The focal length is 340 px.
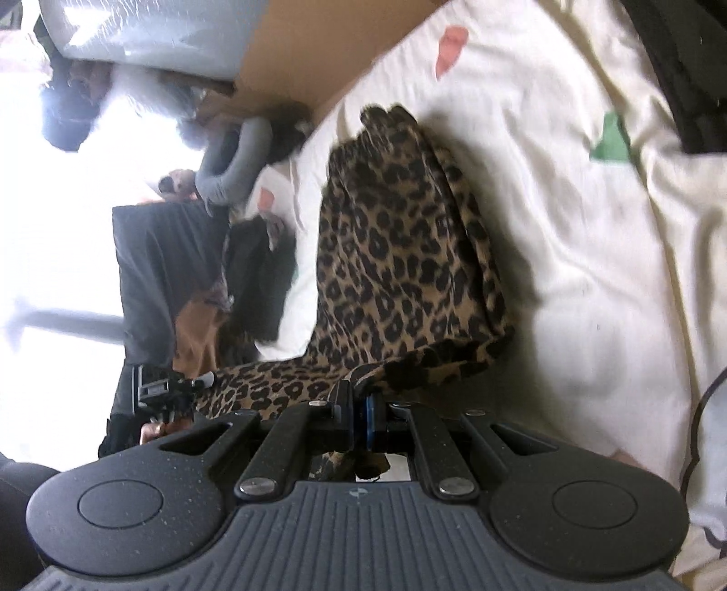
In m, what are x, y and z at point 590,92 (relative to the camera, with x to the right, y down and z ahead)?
(0.143, -0.135, 0.140)

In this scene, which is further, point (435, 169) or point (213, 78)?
point (213, 78)

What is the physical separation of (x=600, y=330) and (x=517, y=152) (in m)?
0.137

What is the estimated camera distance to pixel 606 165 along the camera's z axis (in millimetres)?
139

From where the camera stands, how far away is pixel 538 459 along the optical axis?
2.40 inches

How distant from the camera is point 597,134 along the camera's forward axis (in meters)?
0.143

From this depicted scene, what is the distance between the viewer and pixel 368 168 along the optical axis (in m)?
0.325

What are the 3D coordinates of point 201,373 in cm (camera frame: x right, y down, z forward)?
(-38.3, 15.4, 74.0)

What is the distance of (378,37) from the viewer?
1.349ft

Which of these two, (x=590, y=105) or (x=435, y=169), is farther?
(x=435, y=169)

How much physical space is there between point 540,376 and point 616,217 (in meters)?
0.097

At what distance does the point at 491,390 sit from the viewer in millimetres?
196

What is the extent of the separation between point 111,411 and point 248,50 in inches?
44.53

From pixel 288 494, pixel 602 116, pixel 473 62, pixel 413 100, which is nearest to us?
pixel 288 494

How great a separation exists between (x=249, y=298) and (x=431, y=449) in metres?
0.648

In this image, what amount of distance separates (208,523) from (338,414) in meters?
0.056

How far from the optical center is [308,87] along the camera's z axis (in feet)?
2.071

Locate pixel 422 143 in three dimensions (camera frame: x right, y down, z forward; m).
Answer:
(0.052, -0.142, 0.261)

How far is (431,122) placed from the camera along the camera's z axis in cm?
29.6

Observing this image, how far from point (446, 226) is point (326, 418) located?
0.604ft

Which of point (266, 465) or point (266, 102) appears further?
point (266, 102)

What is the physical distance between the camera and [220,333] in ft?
2.373

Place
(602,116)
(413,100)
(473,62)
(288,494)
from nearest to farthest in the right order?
1. (288,494)
2. (602,116)
3. (473,62)
4. (413,100)
